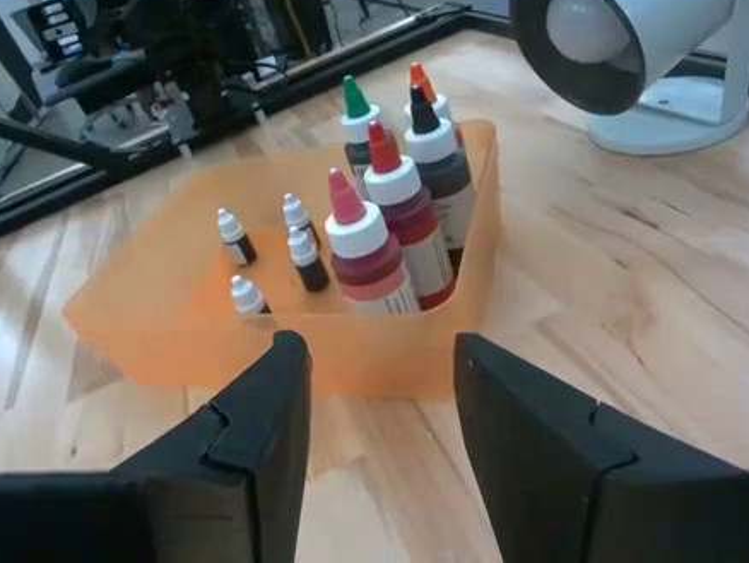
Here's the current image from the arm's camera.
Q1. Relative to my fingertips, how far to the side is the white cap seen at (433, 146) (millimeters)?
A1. right 45

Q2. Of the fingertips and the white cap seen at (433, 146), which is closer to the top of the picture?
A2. the white cap seen at (433, 146)

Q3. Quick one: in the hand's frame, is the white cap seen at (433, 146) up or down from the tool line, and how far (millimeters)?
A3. up 6

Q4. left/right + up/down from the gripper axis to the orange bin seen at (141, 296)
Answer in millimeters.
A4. left 145 / down 108

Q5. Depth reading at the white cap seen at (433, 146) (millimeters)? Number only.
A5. 302

